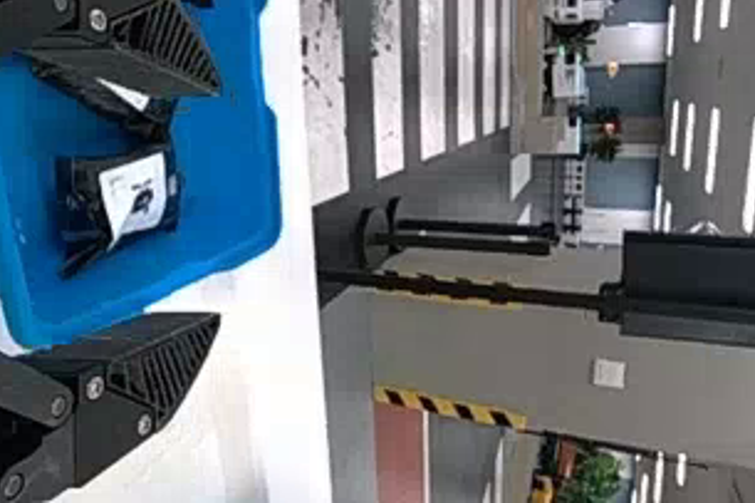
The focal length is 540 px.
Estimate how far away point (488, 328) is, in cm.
257.3
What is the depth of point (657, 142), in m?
11.563
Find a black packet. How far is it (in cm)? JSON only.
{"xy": [115, 189], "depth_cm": 32.9}
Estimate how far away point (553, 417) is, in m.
2.533
